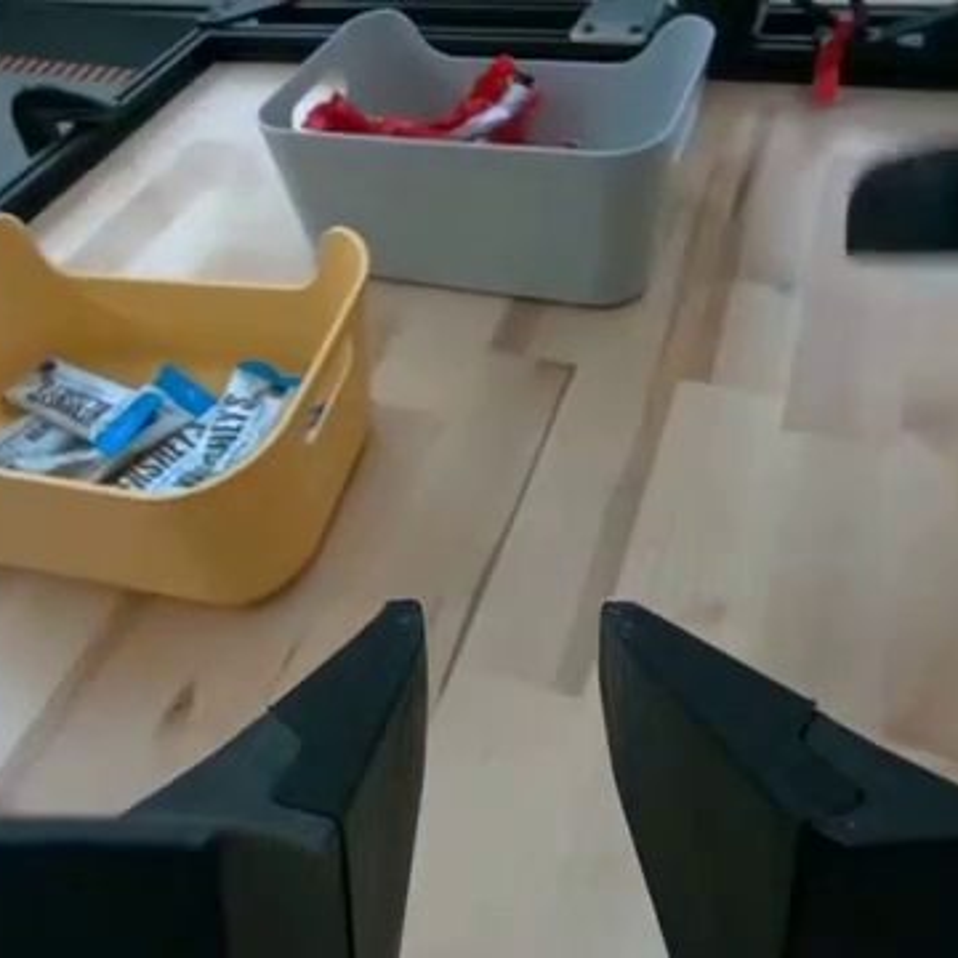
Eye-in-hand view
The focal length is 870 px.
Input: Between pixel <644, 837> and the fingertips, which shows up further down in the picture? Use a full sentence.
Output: In the picture, pixel <644, 837> appears further down.
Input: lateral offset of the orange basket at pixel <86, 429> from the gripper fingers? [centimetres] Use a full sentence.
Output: Seen from the wrist camera, the orange basket at pixel <86, 429> is offset from the fingertips by 15.7 cm left.
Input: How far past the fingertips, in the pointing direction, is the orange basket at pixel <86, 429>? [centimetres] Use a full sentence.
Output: Measured along the approach axis, the fingertips are short of the orange basket at pixel <86, 429> by 24.8 cm.
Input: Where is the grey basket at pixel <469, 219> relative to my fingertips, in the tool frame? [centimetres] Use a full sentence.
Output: The fingertips will meet the grey basket at pixel <469, 219> after a gripper-frame move of 0.4 cm right, 3.6 cm up and 30.8 cm forward.
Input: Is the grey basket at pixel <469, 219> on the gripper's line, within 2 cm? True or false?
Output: false
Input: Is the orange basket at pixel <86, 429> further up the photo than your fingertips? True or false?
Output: True.
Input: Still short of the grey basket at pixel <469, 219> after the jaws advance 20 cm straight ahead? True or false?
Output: true
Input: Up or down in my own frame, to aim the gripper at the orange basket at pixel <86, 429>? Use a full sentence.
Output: In the gripper frame, pointing straight at the orange basket at pixel <86, 429> requires the gripper to move down.
